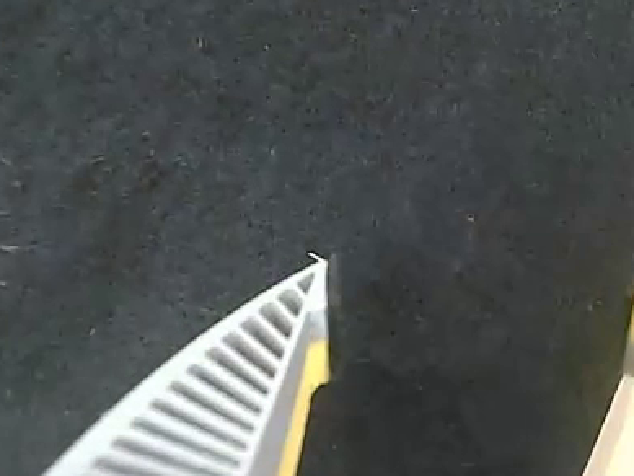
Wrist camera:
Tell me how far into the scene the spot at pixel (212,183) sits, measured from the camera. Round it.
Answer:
17 cm
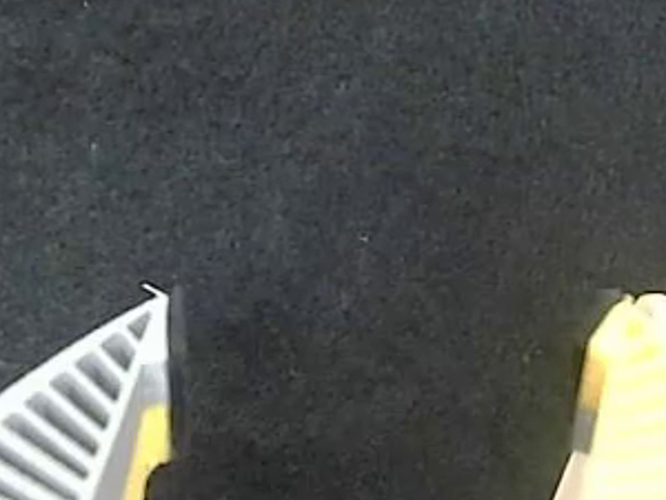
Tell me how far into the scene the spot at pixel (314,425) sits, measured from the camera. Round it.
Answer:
18 cm
